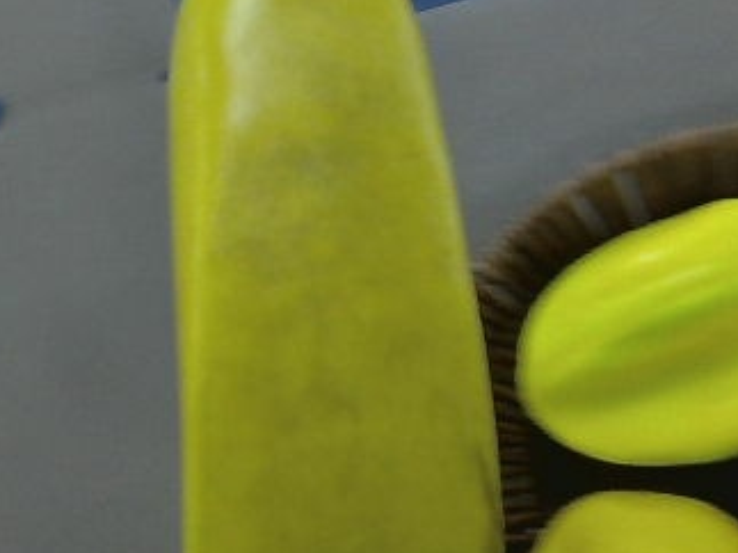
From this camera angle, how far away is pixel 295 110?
0.427 feet

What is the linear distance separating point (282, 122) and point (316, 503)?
0.046 m

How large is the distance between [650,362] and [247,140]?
0.687 feet

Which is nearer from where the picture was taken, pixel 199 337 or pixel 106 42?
pixel 199 337

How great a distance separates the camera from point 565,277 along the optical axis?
13.45 inches

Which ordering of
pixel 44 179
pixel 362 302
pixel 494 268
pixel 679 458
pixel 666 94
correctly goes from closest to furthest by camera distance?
pixel 362 302 < pixel 679 458 < pixel 494 268 < pixel 666 94 < pixel 44 179

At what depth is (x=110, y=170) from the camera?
0.413 metres

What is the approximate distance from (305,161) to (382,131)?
1.1 cm

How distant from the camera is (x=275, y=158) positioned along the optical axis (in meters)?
0.129

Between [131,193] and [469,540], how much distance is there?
0.308 meters

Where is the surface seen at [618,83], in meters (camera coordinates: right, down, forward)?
(0.088, -0.069, 0.393)

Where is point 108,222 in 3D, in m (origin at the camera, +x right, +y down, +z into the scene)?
(-0.103, -0.021, 0.410)

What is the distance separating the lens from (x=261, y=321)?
0.127m

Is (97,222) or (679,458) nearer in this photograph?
(679,458)

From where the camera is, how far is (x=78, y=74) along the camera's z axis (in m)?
0.421

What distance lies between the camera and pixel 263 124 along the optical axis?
0.130m

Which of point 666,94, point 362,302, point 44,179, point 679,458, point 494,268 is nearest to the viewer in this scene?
point 362,302

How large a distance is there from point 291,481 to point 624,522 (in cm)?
20.7

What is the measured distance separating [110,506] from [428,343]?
0.294 metres

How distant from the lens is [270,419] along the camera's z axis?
0.125 meters

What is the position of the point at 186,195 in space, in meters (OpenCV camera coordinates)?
(-0.023, -0.010, 0.134)

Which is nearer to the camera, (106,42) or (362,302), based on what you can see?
(362,302)

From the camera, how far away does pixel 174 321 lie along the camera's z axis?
40.0 centimetres
